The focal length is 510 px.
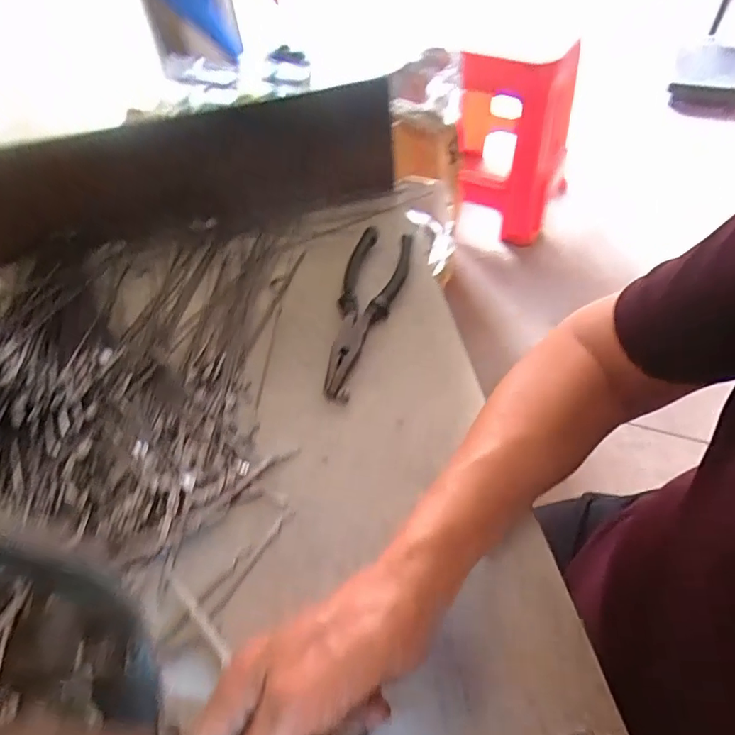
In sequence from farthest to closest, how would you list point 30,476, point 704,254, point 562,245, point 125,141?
point 562,245, point 125,141, point 30,476, point 704,254

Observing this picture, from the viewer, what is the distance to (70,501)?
348mm

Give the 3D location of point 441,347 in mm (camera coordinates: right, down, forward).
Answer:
(61, -16, 421)

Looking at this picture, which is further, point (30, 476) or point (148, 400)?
point (148, 400)

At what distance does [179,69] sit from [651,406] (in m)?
2.522

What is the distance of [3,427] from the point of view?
0.372m

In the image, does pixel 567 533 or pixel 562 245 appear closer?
pixel 567 533

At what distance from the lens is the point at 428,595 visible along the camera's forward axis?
0.785ft

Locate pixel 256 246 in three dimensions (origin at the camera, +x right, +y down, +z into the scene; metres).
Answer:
(-0.106, -0.115, 0.489)

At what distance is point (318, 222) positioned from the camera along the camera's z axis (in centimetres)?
52.8

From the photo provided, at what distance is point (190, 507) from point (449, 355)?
0.225 m

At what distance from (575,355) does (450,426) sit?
0.107 meters

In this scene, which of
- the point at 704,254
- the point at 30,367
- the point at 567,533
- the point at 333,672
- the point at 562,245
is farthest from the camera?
the point at 562,245

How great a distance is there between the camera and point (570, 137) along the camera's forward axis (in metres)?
1.492

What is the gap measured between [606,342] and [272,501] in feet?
0.796

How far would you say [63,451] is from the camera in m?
0.364

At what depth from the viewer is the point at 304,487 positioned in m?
0.362

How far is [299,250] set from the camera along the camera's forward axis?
0.505 m

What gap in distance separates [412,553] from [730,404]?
0.615 ft

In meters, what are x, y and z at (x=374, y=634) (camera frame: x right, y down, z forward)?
(0.003, 0.114, 0.219)

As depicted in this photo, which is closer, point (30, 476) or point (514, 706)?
point (514, 706)

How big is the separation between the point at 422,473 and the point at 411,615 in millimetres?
138

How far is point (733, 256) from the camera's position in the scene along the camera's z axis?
0.822 ft
